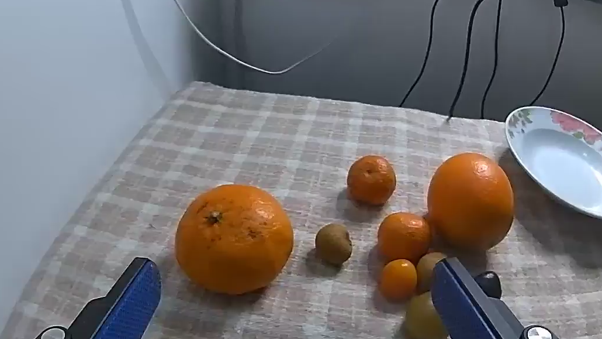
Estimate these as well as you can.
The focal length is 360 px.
Before the grasp: does the brownish kiwi-like fruit at [333, 244] fit within a 10 mm grip aperture? (yes/no)

No.

What's the depth of the brownish kiwi-like fruit at [333, 244] in this frame? A rough figure will do. Tell me briefly.

About 230 mm from the camera.

